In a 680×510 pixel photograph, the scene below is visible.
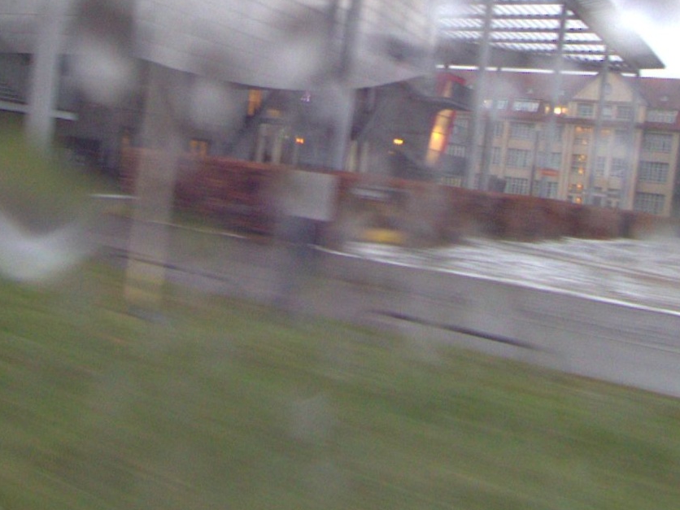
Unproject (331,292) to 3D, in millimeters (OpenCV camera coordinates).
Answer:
(-106, 432, 9961)

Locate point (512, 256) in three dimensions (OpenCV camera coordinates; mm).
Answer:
(3786, 26, 17815)

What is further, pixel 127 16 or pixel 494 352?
pixel 127 16

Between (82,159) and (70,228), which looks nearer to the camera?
(70,228)

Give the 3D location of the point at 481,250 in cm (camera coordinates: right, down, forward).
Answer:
(324, -12, 1853)

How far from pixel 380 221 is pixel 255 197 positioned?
14.2 ft

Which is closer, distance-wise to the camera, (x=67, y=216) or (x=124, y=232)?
(x=124, y=232)

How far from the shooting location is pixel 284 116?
52.7 meters

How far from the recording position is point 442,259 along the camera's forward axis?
1497 centimetres

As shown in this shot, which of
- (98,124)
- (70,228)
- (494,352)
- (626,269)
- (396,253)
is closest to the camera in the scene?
(494,352)

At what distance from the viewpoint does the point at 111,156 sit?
4374cm

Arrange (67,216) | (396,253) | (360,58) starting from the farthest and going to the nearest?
(360,58)
(67,216)
(396,253)

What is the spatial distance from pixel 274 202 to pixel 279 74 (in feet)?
57.9

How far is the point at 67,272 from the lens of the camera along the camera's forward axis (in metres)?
8.62

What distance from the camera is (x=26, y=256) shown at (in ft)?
30.0

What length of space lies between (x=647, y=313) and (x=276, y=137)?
103 ft

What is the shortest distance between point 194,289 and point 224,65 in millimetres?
21063

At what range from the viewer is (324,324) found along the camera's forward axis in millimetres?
7207

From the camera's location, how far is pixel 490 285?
11.7 m

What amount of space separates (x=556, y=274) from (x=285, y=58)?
18.8m

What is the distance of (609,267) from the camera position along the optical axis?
1906 cm

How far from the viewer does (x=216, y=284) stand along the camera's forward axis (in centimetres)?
938

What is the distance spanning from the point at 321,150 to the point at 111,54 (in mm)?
19479
